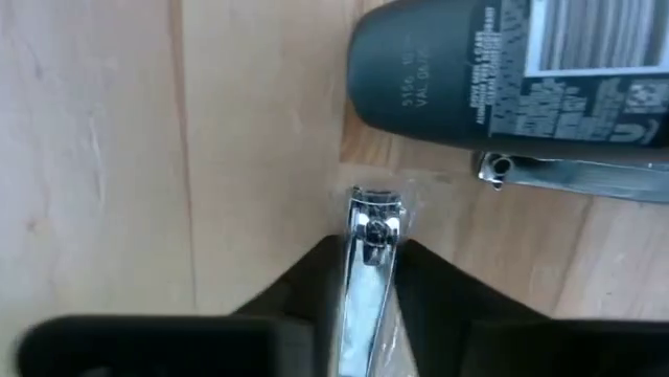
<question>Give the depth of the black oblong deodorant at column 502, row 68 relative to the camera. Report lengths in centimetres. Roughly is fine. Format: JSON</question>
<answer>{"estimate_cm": 6}</answer>
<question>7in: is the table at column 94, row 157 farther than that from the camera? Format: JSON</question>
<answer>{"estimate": false}</answer>
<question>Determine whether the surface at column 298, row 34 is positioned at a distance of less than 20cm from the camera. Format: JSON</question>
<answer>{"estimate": true}</answer>
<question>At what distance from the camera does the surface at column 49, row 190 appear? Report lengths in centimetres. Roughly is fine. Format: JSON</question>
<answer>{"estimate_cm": 10}</answer>
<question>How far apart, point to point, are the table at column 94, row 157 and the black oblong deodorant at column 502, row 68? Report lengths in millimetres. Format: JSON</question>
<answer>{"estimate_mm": 107}</answer>
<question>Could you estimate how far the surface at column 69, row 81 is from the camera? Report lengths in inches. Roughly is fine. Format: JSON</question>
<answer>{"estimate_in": 4}</answer>
